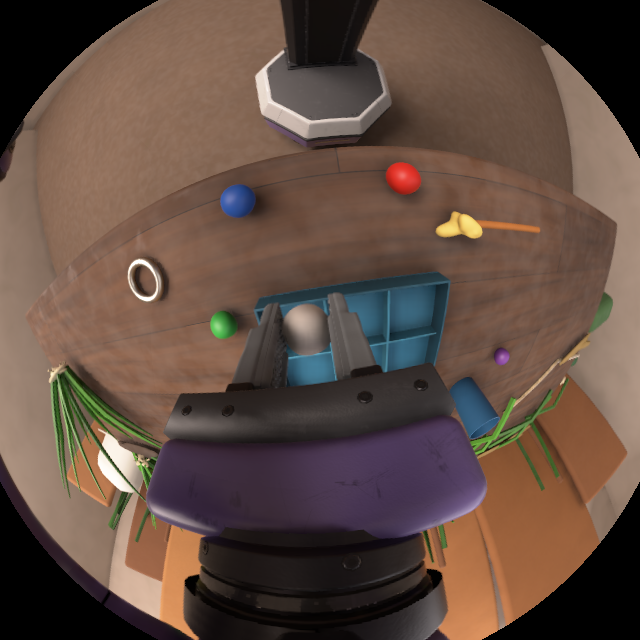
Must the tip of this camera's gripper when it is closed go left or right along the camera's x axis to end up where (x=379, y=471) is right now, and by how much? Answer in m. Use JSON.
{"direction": "right", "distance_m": 0.023}

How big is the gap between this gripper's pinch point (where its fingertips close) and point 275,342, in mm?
48

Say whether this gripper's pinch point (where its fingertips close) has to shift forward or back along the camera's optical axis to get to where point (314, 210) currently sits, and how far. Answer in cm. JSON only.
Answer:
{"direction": "forward", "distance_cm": 4.5}

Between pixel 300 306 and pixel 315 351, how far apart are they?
2.9 centimetres

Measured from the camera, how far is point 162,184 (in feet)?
2.411

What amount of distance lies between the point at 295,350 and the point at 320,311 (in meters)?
0.028

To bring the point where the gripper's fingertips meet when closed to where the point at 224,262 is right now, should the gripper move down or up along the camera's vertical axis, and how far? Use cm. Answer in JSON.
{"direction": "up", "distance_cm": 6.1}

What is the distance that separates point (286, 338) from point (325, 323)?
26 millimetres

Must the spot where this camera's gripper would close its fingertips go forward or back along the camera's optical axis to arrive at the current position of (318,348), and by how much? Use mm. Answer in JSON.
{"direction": "back", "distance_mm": 26}

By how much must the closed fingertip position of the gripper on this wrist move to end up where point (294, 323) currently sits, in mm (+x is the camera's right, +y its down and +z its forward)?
(-5, 5, -29)

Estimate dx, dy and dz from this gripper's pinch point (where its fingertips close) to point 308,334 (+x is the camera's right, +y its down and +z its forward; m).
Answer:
(0.003, 0.012, -0.031)

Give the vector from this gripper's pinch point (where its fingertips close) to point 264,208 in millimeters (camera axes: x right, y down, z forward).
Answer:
(-47, -109, 40)

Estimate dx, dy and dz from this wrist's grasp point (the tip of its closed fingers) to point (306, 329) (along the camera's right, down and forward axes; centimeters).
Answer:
(0.2, 0.9, -3.1)

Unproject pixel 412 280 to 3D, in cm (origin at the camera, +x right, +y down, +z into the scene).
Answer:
(10.2, -4.4, 22.2)

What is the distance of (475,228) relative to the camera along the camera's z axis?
0.581ft

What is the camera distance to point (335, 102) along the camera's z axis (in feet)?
1.522

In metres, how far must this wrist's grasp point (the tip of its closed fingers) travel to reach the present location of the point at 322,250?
0.098

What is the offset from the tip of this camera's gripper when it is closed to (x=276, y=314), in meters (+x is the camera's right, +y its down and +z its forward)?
(-0.018, 0.000, -0.020)

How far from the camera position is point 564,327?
0.320 meters

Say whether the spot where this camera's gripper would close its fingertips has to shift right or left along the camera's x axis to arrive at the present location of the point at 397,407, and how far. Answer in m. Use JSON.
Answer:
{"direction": "right", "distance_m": 0.031}
